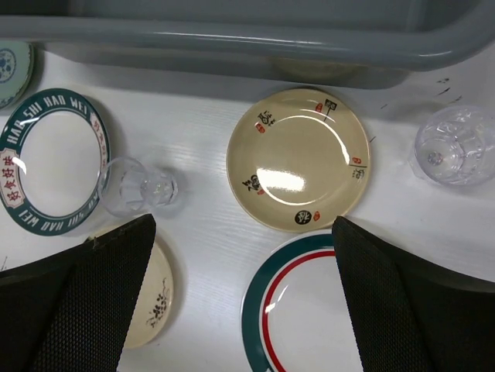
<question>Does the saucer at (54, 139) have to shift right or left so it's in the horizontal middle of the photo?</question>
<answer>Right.</answer>
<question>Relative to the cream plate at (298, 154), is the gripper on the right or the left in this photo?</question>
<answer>Left.</answer>
